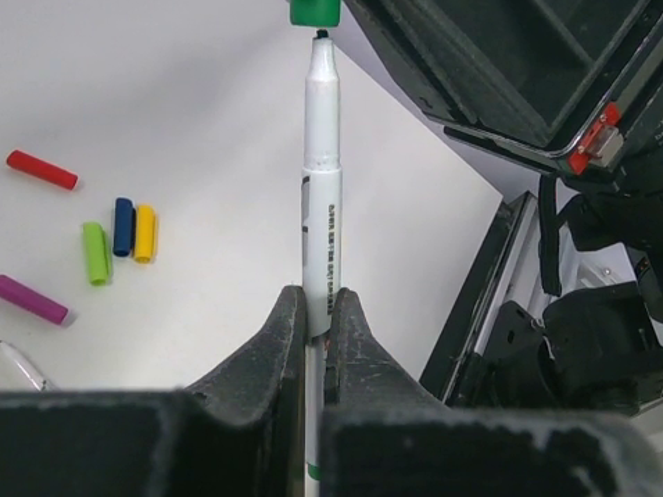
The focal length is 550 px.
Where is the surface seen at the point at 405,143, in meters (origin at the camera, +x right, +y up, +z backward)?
(0.083, 0.116, -0.599)

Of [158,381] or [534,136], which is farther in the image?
[158,381]

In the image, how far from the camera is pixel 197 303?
0.377 metres

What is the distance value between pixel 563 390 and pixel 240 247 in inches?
10.21

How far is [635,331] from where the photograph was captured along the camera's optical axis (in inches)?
13.85

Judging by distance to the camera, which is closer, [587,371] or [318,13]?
[318,13]

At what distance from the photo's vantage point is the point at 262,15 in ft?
1.924

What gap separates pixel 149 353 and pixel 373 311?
0.185 meters

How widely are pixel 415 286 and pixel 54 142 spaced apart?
311mm

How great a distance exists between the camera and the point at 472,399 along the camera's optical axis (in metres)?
0.447

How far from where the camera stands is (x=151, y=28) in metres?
0.493

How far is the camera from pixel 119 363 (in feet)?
1.089

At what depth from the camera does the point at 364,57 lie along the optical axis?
63.9 cm

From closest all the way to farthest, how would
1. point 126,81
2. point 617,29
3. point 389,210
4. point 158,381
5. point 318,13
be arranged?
point 318,13
point 617,29
point 158,381
point 126,81
point 389,210

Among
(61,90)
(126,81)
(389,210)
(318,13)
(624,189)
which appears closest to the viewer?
(318,13)

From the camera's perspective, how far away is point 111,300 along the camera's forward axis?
34.9cm

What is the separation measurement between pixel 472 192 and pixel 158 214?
36.4 cm

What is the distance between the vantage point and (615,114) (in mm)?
141

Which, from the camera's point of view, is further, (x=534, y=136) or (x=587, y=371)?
(x=587, y=371)

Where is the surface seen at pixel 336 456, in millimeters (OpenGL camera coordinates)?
(0, -12, -32)

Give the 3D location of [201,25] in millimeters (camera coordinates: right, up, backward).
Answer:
(-126, 217, -528)

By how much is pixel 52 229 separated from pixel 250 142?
187 mm

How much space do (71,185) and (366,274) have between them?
238 millimetres
